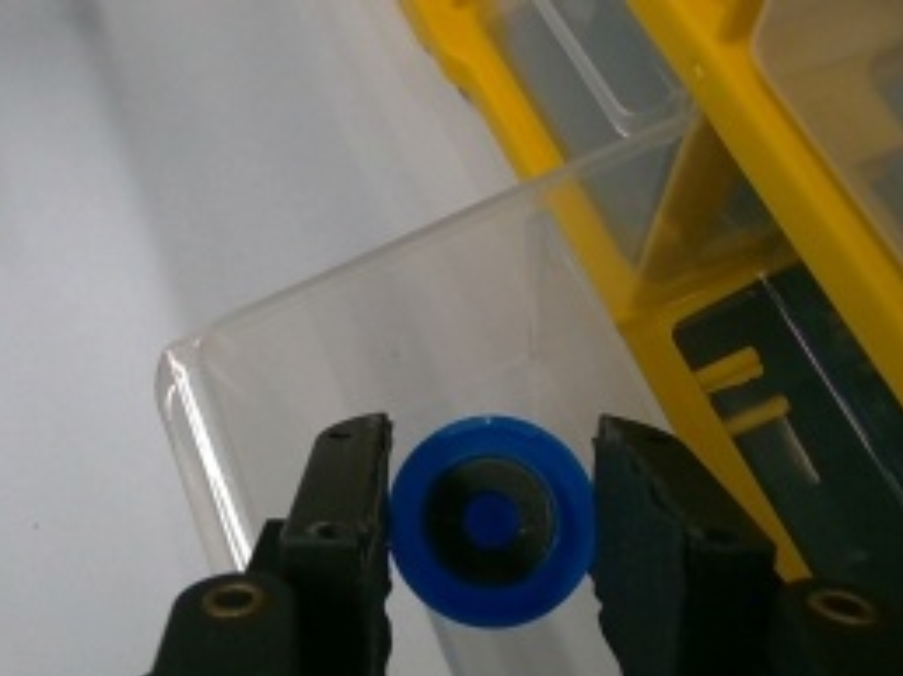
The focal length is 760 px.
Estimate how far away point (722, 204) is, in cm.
17.2
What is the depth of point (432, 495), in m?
0.09
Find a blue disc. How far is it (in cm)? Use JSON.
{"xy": [491, 495], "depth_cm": 8.8}
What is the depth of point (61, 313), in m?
0.26
